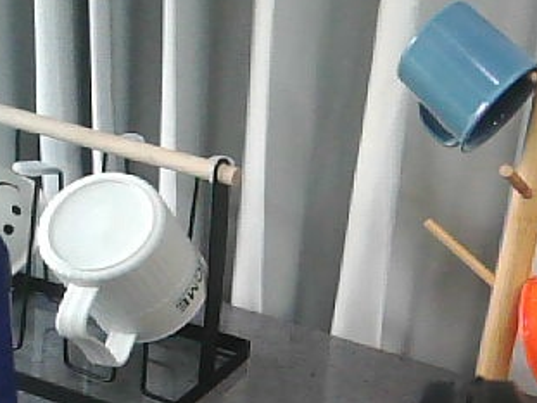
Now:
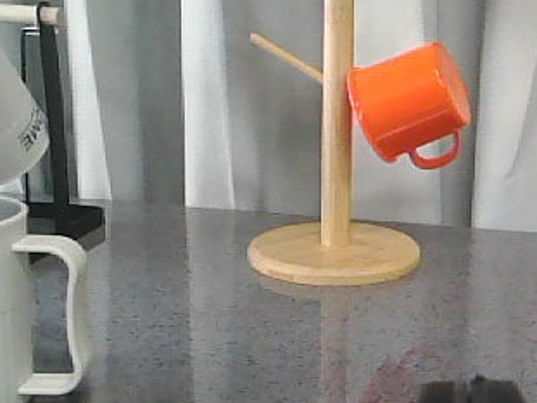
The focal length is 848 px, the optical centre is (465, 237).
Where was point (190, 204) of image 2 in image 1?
[336, 334]
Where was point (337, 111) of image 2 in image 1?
[503, 318]
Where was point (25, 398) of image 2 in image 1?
out of view
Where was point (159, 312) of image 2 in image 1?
out of view
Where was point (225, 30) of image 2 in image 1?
[400, 174]
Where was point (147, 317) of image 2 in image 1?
out of view
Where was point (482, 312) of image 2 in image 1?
out of view
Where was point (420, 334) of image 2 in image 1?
out of view
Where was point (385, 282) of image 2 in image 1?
out of view
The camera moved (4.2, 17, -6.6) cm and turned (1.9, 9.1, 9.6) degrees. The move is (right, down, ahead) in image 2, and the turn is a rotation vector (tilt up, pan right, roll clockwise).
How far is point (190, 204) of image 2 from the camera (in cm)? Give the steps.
In image 1: (336, 334)
Lens distortion: small
Corrected for the turn = (336, 334) rotated by (-1.9, -9.1, -9.6) degrees = (215, 399)
Shift in y = 399 - 204 = 195 px
Pixels from centre = 399 - 237 = 162 px
Depth = (focal length * move down - pixels from centre * move ahead) / shift = (848 * 17 - 162 * (-6.6)) / 195 = (14416 - (-1069.2)) / 195 = 15485.2 / 195 = 79.4 cm
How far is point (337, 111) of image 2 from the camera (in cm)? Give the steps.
In image 1: (503, 318)
Lens distortion: small
Corrected for the turn = (503, 318) rotated by (-1.9, -9.1, -9.6) degrees = (384, 351)
Shift in y = 351 - 111 = 240 px
Pixels from centre = 351 - 237 = 114 px
Depth = (focal length * move down - pixels from centre * move ahead) / shift = (848 * 17 - 114 * (-6.6)) / 240 = (14416 - (-752.4)) / 240 = 15168.4 / 240 = 63.2 cm
